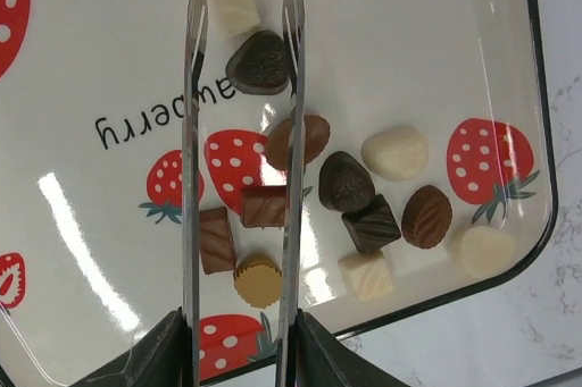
**Is the strip of image to the left of the strawberry-print tray near (33, 100) narrower than the strip to its right? Return JSON.**
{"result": "yes"}

**Where should a robot be, right or left of the strawberry-print tray near (33, 100), to pull it away from the side edge of the picture it's nearest? Return JSON.**
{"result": "right"}

